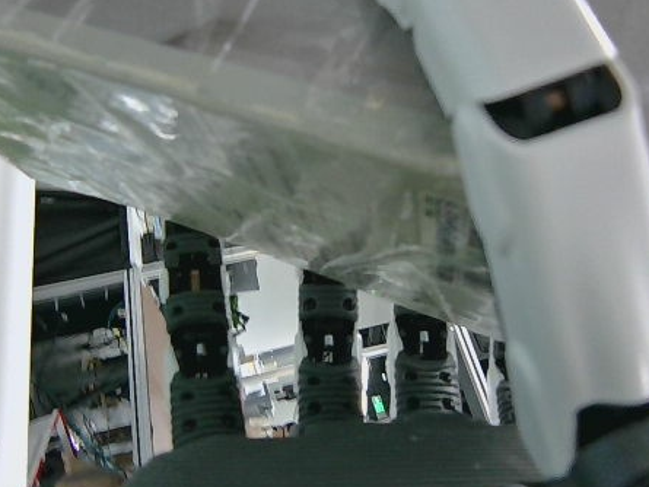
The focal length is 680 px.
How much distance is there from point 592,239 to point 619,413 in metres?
0.02

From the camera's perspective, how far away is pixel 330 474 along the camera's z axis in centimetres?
11.5

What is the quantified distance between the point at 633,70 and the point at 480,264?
0.159 feet

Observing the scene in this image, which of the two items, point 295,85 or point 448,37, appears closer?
point 448,37

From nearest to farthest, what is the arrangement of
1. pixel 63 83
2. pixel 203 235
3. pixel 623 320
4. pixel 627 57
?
1. pixel 623 320
2. pixel 627 57
3. pixel 63 83
4. pixel 203 235

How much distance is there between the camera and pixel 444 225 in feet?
0.44

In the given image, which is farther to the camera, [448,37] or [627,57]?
[627,57]

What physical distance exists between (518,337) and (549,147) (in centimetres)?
2.6

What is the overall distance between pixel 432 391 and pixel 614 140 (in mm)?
112

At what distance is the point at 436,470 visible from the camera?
11.4cm

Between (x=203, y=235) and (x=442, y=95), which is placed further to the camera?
(x=203, y=235)

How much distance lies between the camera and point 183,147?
6.38 inches

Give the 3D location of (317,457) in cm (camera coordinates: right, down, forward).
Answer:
(-0.1, 3.8, 12.1)

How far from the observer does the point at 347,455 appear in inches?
4.75

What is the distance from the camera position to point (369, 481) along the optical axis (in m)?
0.11

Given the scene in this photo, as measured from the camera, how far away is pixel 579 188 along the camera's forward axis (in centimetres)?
8.7

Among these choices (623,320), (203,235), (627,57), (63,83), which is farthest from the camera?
(203,235)

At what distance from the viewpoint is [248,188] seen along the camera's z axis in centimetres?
16.8

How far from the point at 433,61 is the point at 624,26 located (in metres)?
0.05

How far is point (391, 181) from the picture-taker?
0.13 metres

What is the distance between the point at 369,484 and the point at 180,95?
8.5cm

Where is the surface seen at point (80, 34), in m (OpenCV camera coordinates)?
(-0.054, -0.047, 0.152)

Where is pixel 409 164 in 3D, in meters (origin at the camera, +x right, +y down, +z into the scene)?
(0.015, -0.014, 0.122)
